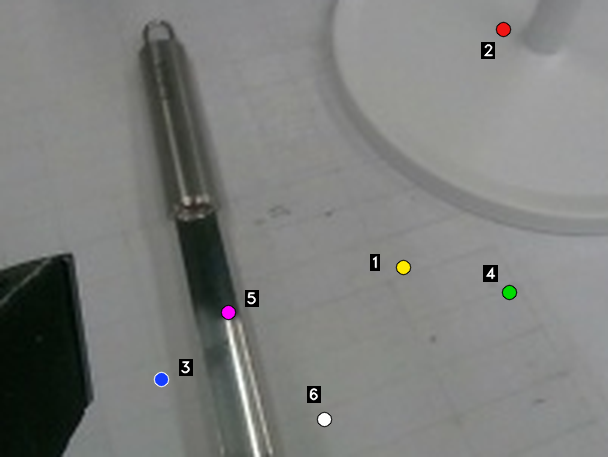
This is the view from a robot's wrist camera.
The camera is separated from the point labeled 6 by 23.1cm.
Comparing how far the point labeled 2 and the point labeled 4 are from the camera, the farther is the point labeled 2.
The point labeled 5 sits 24.6cm from the camera.
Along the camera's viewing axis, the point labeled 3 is 23.8cm out.
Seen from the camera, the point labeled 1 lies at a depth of 26.5cm.
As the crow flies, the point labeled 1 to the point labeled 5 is 7.3cm.
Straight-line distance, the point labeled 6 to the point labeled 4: 9.0cm.
